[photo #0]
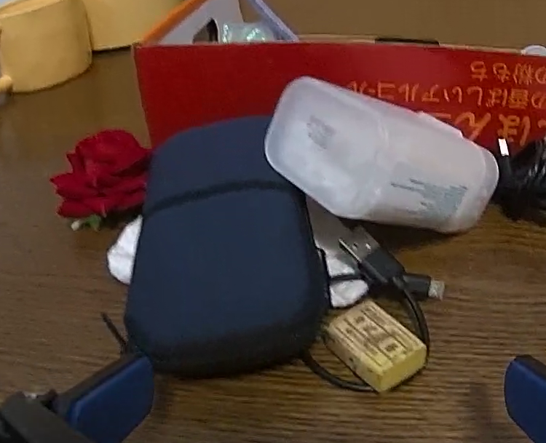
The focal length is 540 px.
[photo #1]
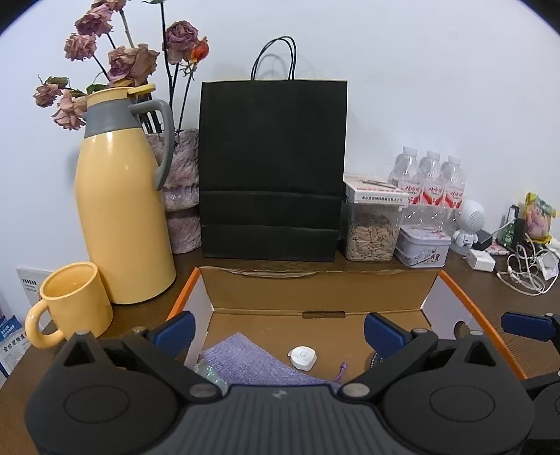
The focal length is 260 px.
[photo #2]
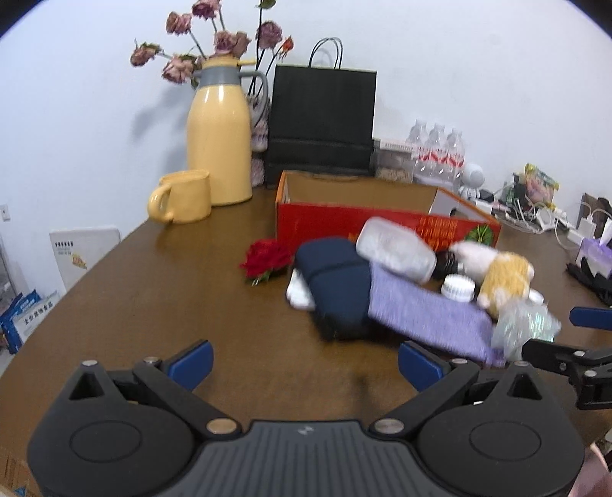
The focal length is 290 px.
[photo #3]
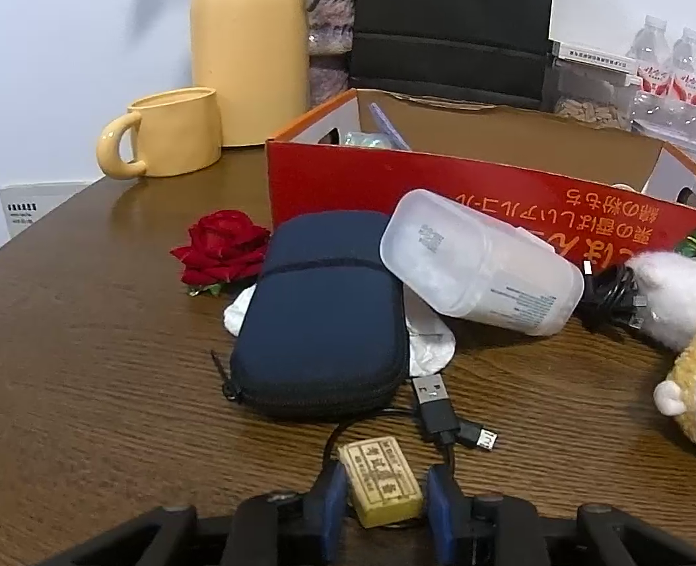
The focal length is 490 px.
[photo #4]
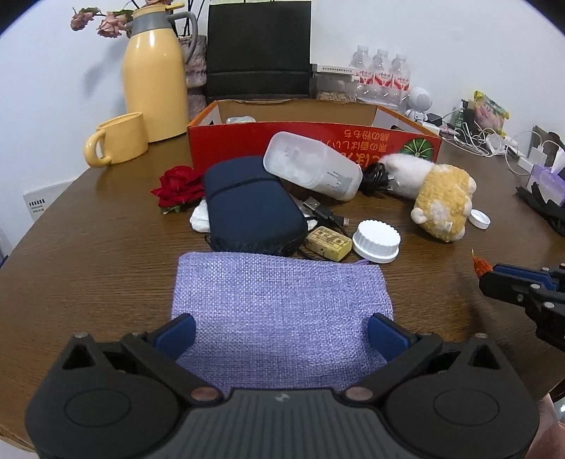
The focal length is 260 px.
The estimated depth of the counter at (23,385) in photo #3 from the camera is 21.3 cm.
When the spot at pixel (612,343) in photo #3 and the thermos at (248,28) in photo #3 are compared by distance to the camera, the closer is the spot at pixel (612,343) in photo #3.
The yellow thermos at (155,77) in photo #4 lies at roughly 37.7 cm from the camera.
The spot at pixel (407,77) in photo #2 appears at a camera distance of 63.9 cm.
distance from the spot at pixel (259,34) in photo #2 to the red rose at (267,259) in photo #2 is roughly 53.0 cm
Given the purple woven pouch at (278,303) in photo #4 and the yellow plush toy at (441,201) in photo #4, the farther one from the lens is the yellow plush toy.
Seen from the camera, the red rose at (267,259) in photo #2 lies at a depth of 29.3 cm.
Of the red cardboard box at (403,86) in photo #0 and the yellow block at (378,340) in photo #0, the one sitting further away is the red cardboard box.
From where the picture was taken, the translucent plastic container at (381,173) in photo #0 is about 19.2 cm away.
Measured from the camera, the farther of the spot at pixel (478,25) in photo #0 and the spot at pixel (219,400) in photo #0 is the spot at pixel (478,25) in photo #0.
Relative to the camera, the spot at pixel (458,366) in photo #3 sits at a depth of 22.4 cm.
